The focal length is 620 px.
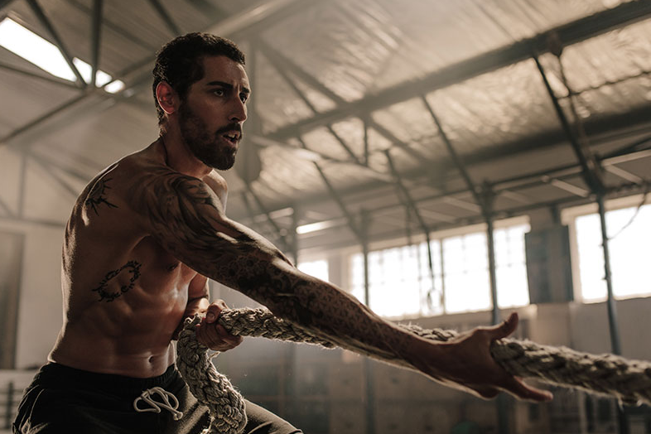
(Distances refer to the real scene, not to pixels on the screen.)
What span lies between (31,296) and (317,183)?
5.37 m

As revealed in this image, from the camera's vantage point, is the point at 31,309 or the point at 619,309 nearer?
the point at 619,309

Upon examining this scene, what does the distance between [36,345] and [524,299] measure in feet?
26.5

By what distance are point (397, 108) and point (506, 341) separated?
6.64 m

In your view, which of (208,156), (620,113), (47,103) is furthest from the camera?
(47,103)

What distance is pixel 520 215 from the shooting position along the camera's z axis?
28.5 feet

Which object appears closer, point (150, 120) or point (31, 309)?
point (150, 120)

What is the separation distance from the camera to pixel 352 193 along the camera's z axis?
10154mm

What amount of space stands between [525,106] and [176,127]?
20.6 feet

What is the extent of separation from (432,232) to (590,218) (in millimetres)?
2531

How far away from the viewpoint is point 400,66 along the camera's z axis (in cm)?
650

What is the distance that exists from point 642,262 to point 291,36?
17.8ft

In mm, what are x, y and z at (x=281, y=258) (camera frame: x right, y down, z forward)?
(-82, 78, 1153)

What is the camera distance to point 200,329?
5.09 feet

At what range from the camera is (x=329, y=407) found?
8.46 metres

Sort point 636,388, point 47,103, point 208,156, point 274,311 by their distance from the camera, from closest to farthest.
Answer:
point 636,388, point 274,311, point 208,156, point 47,103

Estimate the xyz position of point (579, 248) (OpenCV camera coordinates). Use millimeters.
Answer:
(3592, 452, 8638)

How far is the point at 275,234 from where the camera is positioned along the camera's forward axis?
934 cm

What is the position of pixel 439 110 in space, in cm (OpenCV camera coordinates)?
(134, -125, 724)

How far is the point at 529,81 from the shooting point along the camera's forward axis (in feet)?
21.5

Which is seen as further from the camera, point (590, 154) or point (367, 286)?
point (367, 286)

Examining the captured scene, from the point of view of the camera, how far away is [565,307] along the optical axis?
26.0 feet

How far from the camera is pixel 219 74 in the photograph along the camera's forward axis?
1.51 meters
